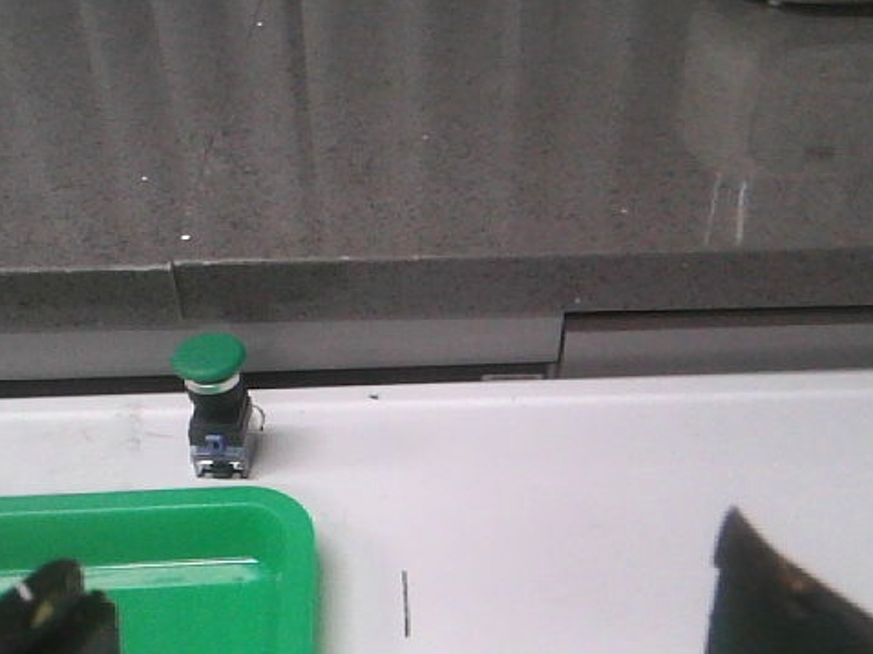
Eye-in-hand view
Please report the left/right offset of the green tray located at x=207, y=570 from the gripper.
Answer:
To line the gripper up with the green tray located at x=207, y=570, it needs to move 9.5cm left.
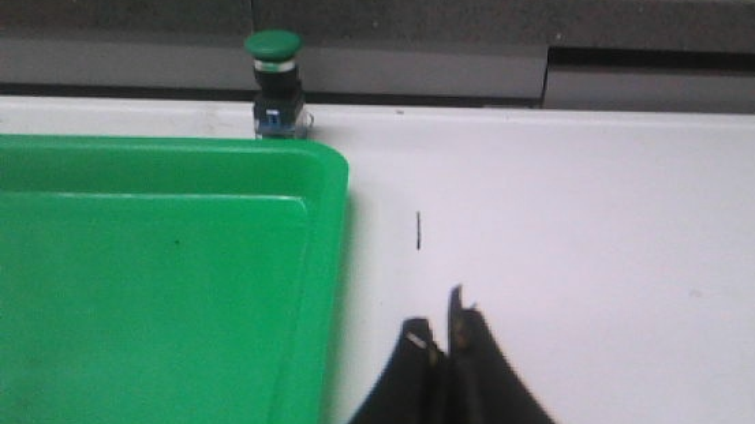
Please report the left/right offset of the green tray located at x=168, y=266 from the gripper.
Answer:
To line the gripper up with the green tray located at x=168, y=266, it needs to move 14.6cm left.
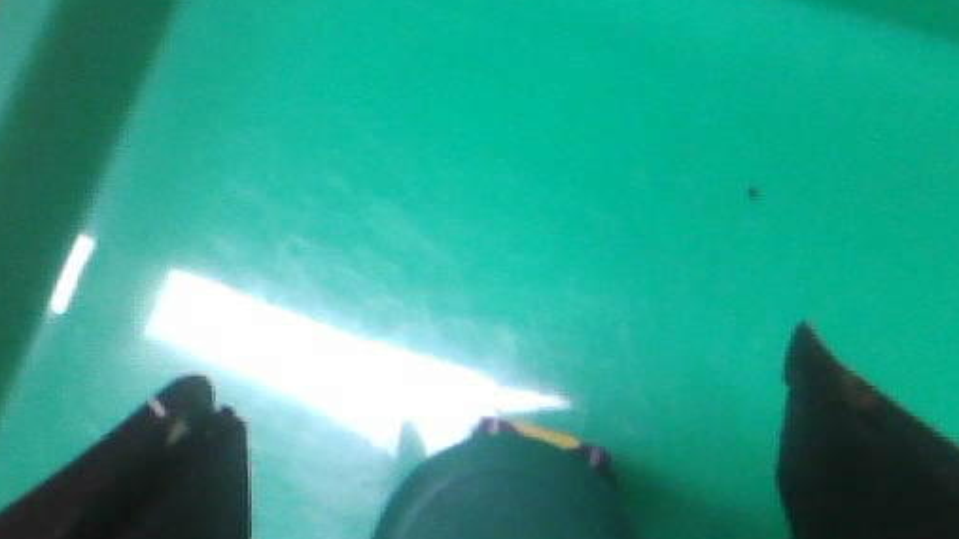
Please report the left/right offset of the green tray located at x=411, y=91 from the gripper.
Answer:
To line the gripper up with the green tray located at x=411, y=91, it needs to move 2.3cm left.
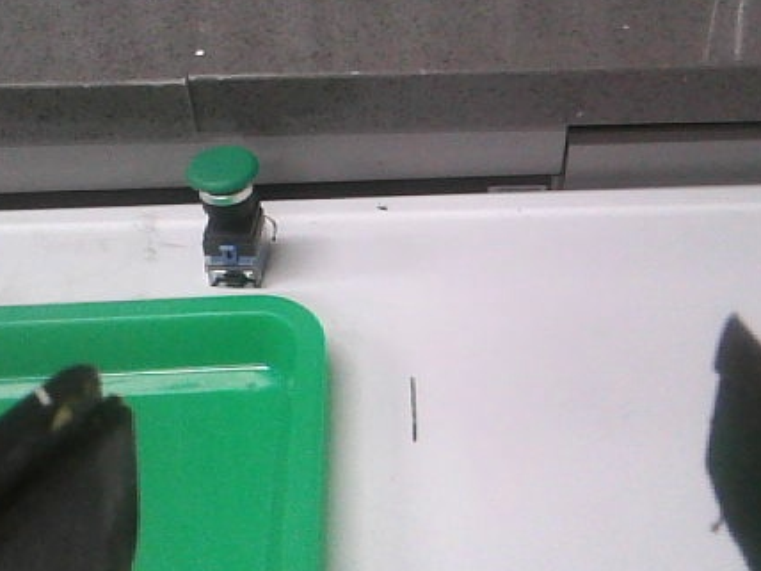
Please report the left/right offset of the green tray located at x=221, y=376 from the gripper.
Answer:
To line the gripper up with the green tray located at x=221, y=376, it needs to move 9.5cm left.
